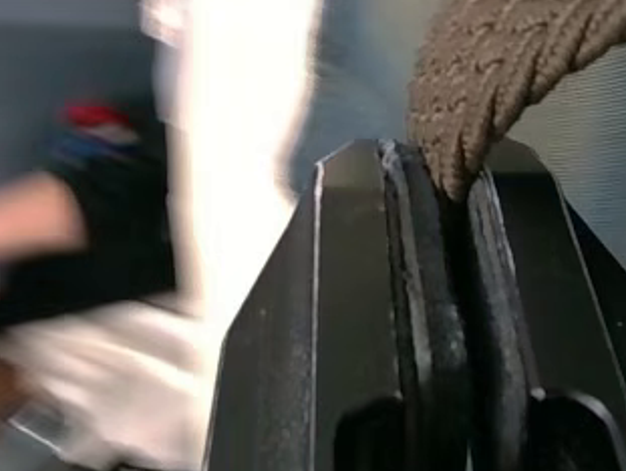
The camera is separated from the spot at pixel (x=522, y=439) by 60 millimeters.
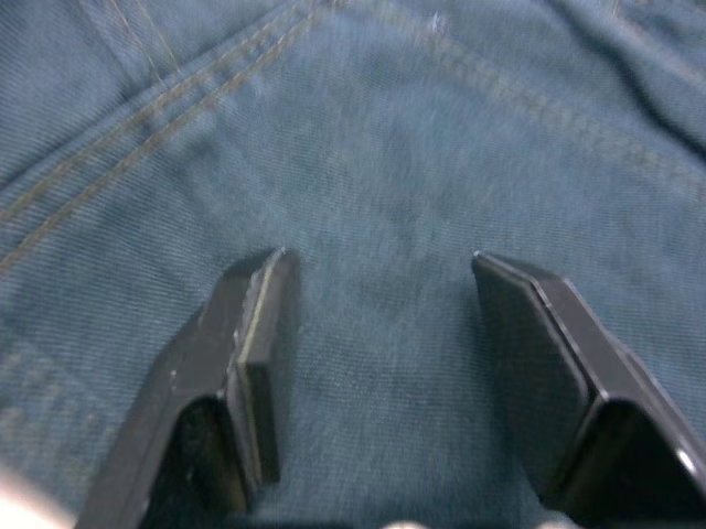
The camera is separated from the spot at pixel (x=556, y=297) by 69 millimeters.
